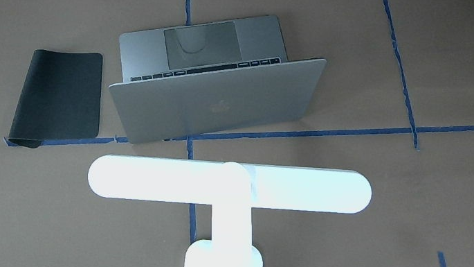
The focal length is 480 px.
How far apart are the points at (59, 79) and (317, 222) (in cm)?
51.6
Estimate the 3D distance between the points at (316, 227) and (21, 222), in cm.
47.7
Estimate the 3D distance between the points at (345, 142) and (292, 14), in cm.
27.4
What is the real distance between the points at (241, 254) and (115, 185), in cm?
13.6
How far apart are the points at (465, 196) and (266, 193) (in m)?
0.516
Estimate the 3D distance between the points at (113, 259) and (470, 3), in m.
0.838
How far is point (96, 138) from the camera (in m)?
0.827
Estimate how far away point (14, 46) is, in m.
0.890
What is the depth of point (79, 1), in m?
0.935
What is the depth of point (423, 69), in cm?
91.5
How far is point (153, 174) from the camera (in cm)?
46.6
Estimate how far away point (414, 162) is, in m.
0.840
